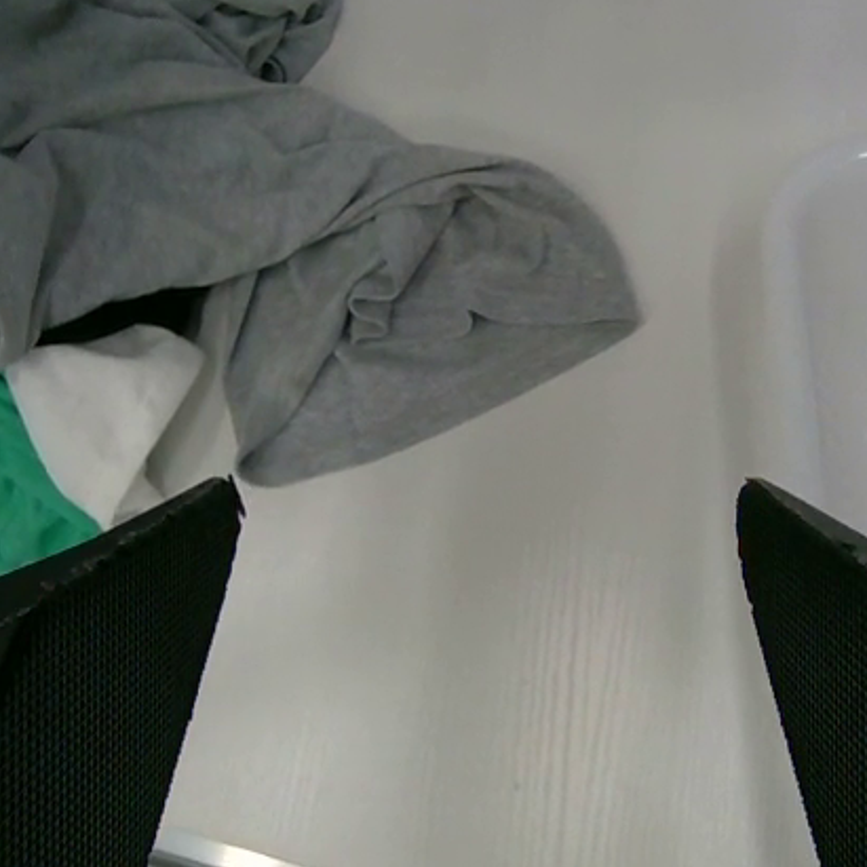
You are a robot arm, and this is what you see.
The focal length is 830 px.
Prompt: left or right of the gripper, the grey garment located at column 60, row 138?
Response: left

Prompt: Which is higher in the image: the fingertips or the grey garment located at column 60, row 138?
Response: the grey garment located at column 60, row 138

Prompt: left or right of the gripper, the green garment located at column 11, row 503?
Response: left

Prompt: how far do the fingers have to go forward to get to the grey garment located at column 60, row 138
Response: ~31.6 centimeters

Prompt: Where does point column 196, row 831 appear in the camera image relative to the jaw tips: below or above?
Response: below

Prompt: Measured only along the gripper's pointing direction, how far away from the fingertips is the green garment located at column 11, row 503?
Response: ~16.2 centimeters

